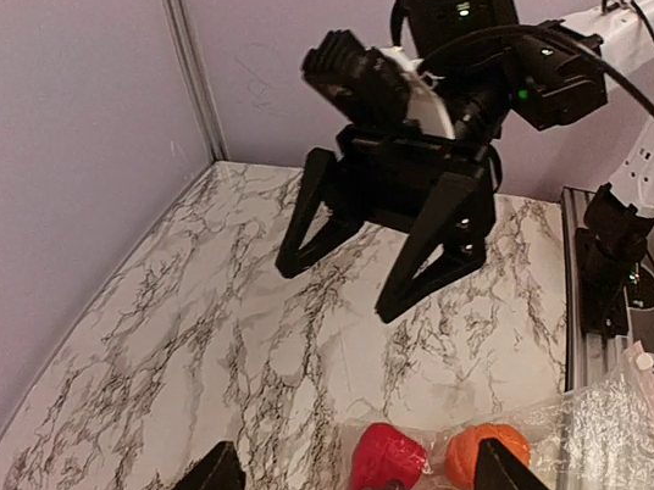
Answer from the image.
(1) At what distance from the camera does the surface at column 364, row 298 appear in mm?
Solution: 552
(2) Looking at this photo, what's the depth of the surface at column 197, row 296 in mm?
Solution: 595
(3) Depth-wise, which is further back, the surface at column 465, row 27 or the surface at column 211, row 254?
Solution: surface at column 211, row 254
(4) Identify the one closer to the camera: the surface at column 610, row 10 or the surface at column 282, row 144.
Solution: surface at column 610, row 10
